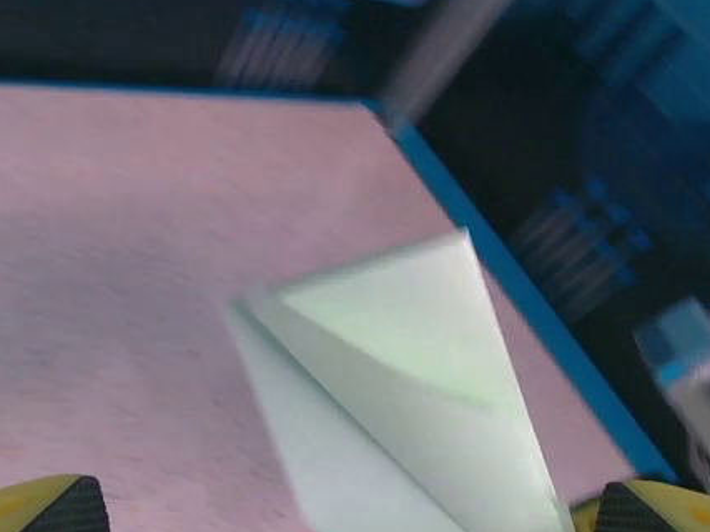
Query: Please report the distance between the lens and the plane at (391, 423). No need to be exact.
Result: Around 22cm
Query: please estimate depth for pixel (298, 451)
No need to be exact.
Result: Around 24cm
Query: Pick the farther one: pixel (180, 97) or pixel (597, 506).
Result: Pixel (180, 97)
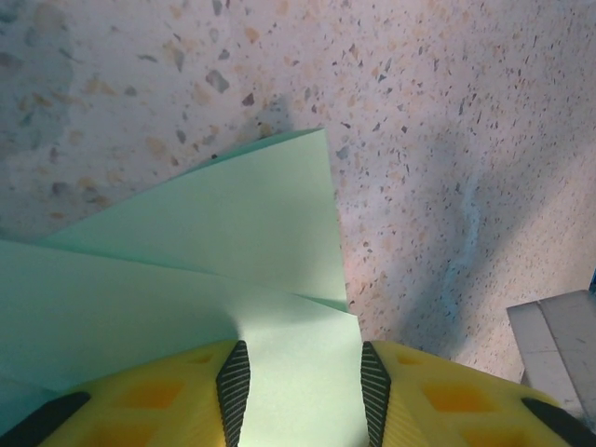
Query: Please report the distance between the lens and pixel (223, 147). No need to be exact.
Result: Around 7cm
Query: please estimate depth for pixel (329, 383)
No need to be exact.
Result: Around 12cm
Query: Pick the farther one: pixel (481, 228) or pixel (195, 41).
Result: Pixel (481, 228)
